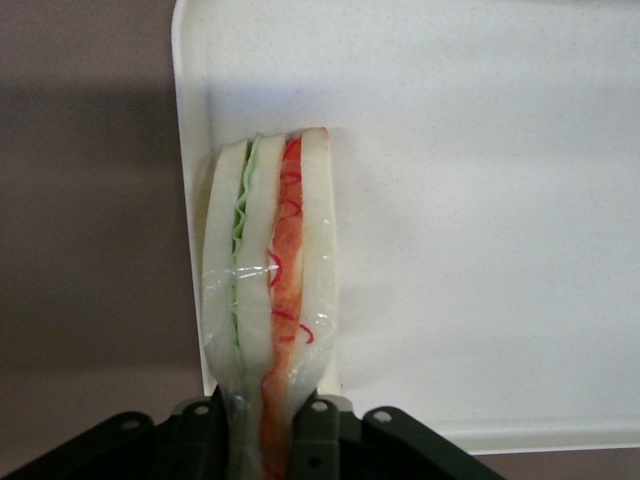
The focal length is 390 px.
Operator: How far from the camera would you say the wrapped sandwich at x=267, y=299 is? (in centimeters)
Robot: 12.1 centimeters.
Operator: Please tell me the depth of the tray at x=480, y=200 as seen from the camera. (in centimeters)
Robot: 19.5 centimeters.
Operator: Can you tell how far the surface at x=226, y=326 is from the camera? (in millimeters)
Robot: 121 millimeters.
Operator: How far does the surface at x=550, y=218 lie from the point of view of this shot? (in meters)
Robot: 0.202 meters.
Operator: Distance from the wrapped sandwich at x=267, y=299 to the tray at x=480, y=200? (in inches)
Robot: 5.0 inches.
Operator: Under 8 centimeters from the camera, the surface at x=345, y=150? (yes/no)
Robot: No.
